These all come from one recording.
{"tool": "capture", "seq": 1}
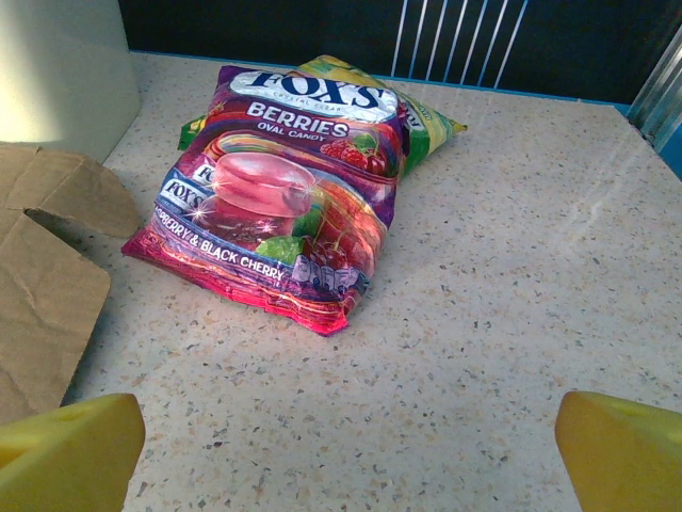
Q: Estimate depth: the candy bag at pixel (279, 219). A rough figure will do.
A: It's roughly 0.18 meters from the lens.
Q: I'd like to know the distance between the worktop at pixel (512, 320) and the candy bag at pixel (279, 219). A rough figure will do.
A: Estimated: 0.13 meters.
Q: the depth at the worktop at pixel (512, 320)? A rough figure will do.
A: Around 0.21 meters.
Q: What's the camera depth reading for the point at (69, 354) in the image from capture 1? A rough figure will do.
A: It's 0.16 meters away.
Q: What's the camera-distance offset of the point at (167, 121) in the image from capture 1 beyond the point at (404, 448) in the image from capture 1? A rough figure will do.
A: The point at (167, 121) in the image from capture 1 is farther by 0.14 meters.
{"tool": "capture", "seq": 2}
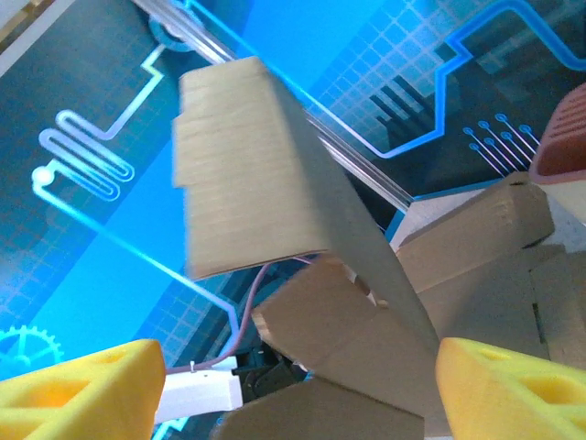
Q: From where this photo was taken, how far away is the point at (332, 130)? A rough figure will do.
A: It's 0.94 meters away.
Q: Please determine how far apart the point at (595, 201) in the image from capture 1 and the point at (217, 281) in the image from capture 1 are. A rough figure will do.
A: ~0.26 meters
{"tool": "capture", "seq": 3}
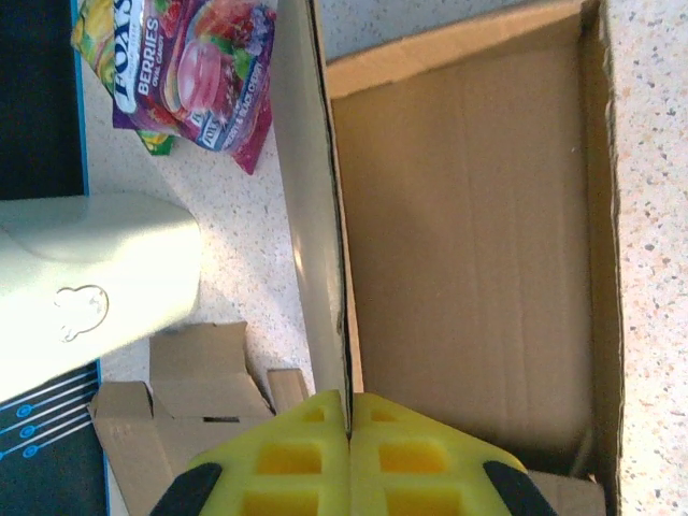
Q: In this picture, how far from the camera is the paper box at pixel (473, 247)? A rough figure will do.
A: It's 0.26 meters away.
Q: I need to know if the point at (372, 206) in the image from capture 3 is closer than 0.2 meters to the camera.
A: No.
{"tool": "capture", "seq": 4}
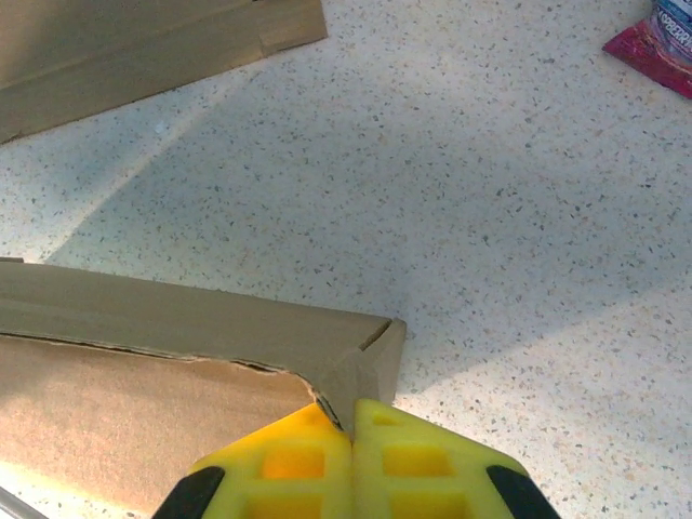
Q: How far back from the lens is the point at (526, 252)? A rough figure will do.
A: 0.26 meters or so.
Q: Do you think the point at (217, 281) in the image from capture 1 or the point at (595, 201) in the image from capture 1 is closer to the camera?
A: The point at (217, 281) in the image from capture 1 is closest.
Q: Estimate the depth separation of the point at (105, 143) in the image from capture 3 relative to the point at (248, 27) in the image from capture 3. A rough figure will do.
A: Roughly 0.16 meters.
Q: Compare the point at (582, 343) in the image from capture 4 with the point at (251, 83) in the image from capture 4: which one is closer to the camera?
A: Closer: the point at (582, 343) in the image from capture 4
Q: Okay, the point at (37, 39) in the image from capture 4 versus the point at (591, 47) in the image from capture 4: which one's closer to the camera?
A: The point at (591, 47) in the image from capture 4, by the look of it.
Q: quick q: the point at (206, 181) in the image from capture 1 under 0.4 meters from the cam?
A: Yes.
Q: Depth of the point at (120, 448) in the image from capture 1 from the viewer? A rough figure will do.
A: Roughly 0.09 meters from the viewpoint.
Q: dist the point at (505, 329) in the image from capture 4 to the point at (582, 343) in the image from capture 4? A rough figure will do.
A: About 0.04 meters.
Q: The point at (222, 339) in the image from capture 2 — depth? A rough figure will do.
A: I'd say 0.85 meters.
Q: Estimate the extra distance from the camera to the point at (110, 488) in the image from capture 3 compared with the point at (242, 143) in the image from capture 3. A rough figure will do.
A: 0.38 meters more distance.
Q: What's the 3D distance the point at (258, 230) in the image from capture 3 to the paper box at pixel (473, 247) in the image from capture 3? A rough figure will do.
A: Close to 0.19 meters.
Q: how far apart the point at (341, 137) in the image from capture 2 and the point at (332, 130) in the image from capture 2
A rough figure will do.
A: ~0.03 meters
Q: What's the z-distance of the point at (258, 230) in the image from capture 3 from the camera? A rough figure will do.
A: About 0.37 meters from the camera.
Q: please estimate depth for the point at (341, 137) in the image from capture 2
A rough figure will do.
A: It's 0.95 meters away.
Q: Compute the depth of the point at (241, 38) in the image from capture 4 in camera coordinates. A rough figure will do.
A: Close to 0.32 meters.
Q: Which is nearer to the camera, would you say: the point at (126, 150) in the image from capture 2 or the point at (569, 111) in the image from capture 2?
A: Pretty sure it's the point at (569, 111) in the image from capture 2.
